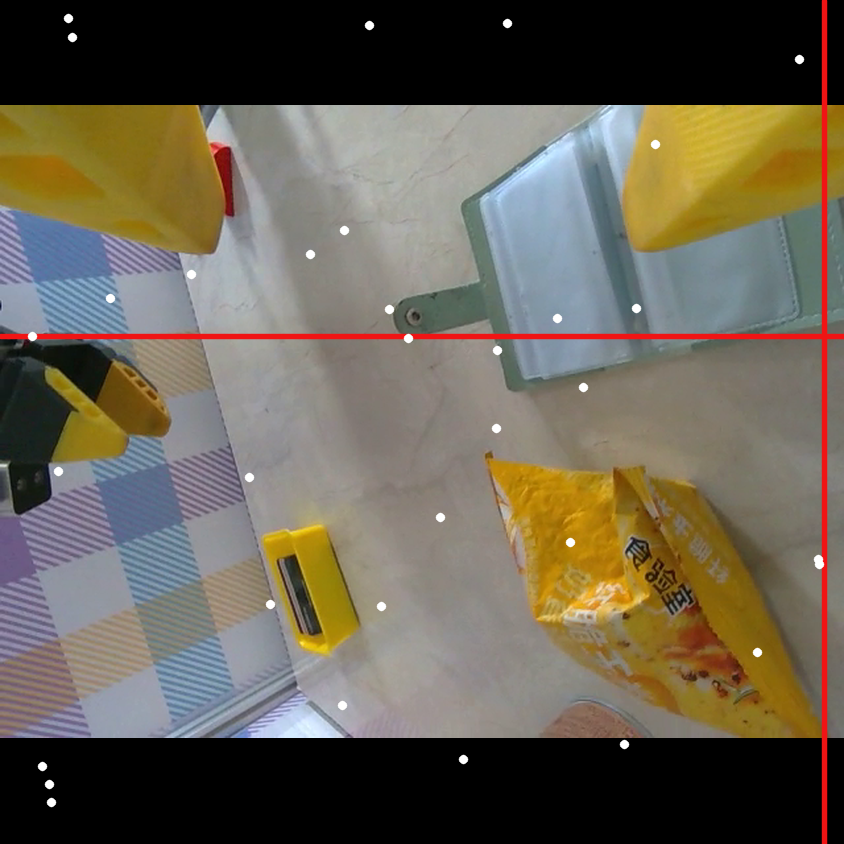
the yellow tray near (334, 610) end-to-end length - 0.123 m.
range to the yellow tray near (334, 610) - 0.514 m.
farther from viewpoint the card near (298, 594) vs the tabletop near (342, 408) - The card.
